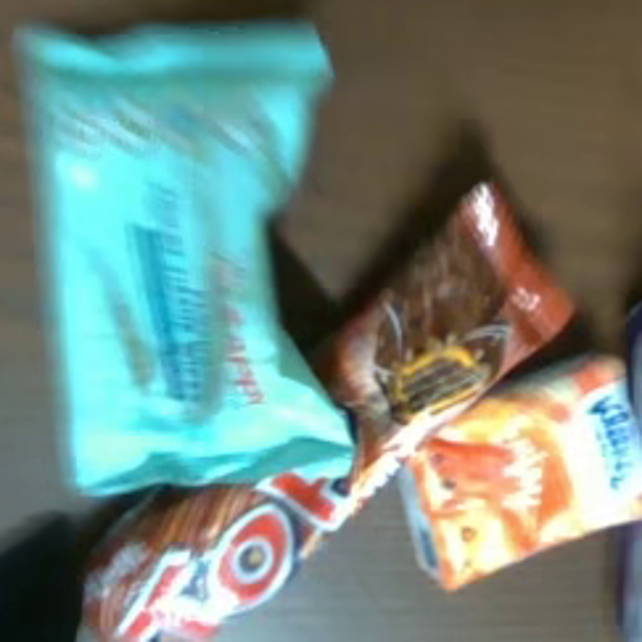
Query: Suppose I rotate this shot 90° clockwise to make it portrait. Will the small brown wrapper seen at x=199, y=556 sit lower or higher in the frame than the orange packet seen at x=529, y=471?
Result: Higher
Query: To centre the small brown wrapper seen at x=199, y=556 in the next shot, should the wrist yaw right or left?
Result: Left
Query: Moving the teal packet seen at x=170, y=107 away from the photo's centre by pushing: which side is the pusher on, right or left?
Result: Right
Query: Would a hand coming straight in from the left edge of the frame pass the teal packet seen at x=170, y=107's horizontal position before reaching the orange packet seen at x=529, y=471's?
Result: Yes
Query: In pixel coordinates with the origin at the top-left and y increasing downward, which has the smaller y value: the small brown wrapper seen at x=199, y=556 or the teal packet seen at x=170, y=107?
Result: The teal packet
